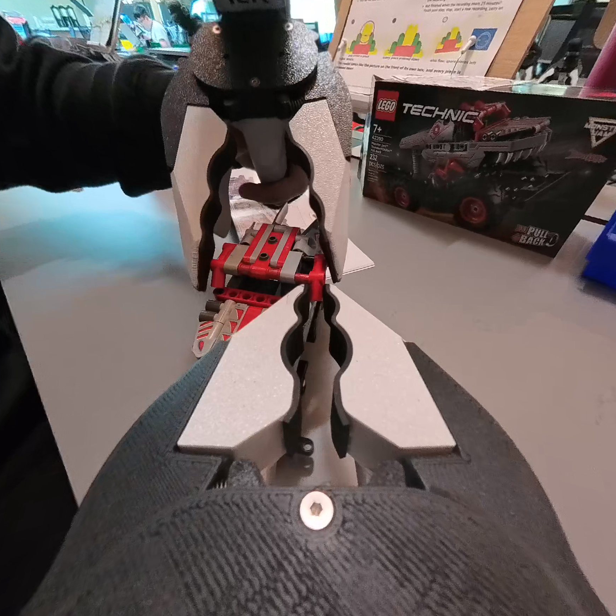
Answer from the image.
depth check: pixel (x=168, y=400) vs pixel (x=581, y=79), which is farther Pixel (x=581, y=79).
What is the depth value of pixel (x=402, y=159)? 37.5 centimeters.
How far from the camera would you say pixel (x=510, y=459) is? 6.0 centimeters.
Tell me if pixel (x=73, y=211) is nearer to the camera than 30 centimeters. No.
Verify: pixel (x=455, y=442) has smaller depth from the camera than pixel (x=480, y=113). Yes.
